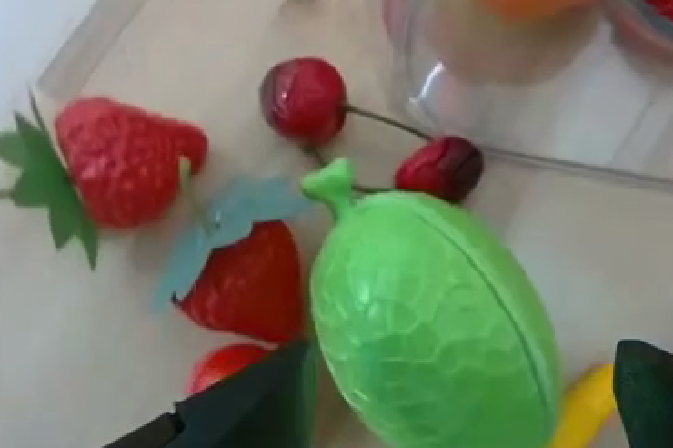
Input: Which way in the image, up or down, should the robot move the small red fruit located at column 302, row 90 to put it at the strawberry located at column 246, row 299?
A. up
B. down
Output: B.
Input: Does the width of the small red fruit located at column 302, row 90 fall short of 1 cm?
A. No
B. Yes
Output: A.
